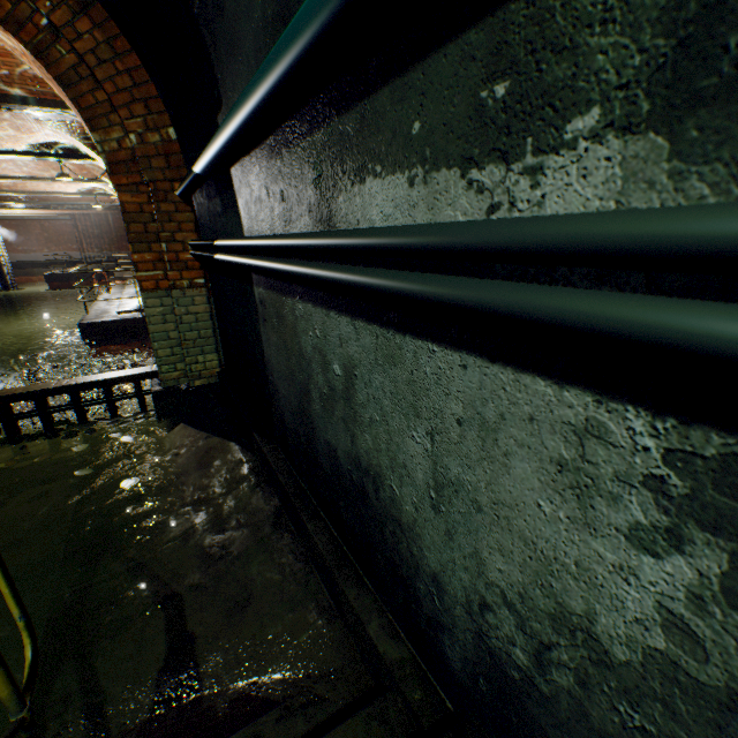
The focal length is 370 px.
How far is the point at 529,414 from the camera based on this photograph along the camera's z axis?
2.27 ft

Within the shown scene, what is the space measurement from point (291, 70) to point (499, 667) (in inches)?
64.5

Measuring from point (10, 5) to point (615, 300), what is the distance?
190 inches

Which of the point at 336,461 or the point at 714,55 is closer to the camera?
the point at 714,55

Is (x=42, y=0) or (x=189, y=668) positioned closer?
(x=189, y=668)

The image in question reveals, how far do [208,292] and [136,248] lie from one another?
771mm

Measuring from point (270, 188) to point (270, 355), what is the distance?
3.37 ft

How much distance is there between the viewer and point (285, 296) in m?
1.84

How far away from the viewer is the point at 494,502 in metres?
0.83

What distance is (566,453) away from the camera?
0.64 metres

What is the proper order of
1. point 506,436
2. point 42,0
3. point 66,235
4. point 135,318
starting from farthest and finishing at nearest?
point 66,235 > point 135,318 > point 42,0 > point 506,436

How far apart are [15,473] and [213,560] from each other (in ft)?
9.76

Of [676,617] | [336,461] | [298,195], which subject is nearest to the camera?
[676,617]

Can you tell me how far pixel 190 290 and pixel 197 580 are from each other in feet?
9.49

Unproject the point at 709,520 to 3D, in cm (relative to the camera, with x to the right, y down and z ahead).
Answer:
(44, 20, 48)

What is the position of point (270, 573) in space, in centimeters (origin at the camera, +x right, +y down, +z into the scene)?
(-54, 113, 204)

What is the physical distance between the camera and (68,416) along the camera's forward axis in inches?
194

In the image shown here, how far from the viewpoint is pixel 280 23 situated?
119cm

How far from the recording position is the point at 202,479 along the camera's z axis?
3.06m

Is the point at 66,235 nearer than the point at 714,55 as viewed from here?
No

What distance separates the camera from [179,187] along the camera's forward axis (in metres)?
3.44

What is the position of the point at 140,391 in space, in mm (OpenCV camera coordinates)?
(-2692, 264, 4340)

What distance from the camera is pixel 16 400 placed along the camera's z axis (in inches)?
149
